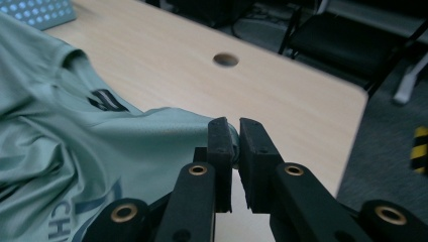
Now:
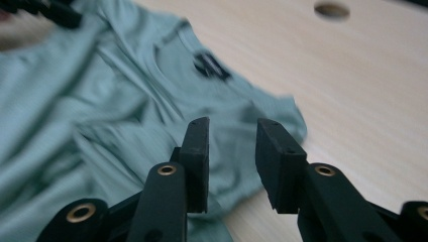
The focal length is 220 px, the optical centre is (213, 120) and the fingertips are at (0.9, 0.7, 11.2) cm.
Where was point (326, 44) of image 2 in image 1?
[218, 86]
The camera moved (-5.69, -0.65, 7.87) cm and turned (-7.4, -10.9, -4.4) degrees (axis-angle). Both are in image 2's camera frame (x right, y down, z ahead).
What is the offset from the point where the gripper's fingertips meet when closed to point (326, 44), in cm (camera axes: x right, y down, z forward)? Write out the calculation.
Same point in image 1: (218, 86)
Lens distortion: small
With the camera's turn undone = (218, 86) rotated by (7.4, 10.9, 4.4) degrees = (265, 57)
Shift in x = 265 - 326 = -61 px
Pixels from centre = 265 - 213 = 52 px
Depth = (focal length · move right - pixels from centre · move ahead) / shift = (220 · (-5.69) - 52 · 7.87) / (-61) = (-1251.8 - 409.24) / (-61) = -1661.04 / (-61) = 27.2 cm
Right of the camera ≈ 14.1 cm
Down from the camera ≈ -9.5 cm
From the fingertips = (right, down, depth) - fingertips = (14.1, -9.5, 27.2) - (0.9, 0.7, 11.2) = (13.2, -10.2, 16.0) cm
Between the fingers? no
